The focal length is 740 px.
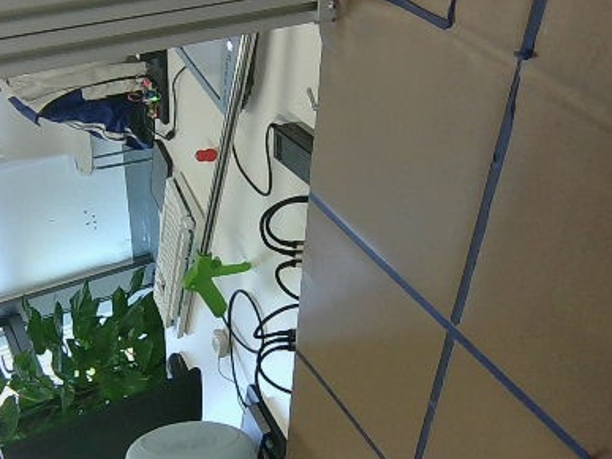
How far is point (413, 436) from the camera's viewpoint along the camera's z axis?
0.76 meters

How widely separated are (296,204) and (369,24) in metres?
0.38

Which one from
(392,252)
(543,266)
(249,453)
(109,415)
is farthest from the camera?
(109,415)

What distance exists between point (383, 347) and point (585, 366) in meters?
0.26

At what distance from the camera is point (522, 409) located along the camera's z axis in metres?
0.60

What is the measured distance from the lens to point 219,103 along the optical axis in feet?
3.48

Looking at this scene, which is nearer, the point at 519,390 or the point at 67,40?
the point at 67,40

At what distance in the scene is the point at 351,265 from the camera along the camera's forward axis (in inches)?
30.58

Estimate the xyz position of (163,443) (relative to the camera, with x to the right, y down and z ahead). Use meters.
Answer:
(-0.073, 0.110, 0.370)

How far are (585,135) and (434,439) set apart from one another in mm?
365

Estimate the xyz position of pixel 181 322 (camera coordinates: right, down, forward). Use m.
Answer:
(-0.273, 0.203, 1.590)

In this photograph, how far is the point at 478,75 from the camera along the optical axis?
1.799 feet

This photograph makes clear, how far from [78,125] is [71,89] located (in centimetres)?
14.5

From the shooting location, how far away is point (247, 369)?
132.5cm

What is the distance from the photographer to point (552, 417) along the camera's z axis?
1.891ft

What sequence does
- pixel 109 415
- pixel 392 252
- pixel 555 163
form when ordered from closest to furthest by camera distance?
pixel 555 163
pixel 392 252
pixel 109 415

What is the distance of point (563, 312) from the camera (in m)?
0.54

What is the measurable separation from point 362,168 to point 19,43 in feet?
1.09

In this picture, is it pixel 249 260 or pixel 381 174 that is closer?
pixel 381 174

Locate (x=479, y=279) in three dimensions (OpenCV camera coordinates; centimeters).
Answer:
(13.9, 4.0, 60.7)

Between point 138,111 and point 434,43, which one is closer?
point 434,43

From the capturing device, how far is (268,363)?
115.3 cm

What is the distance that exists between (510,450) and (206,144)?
0.74 meters
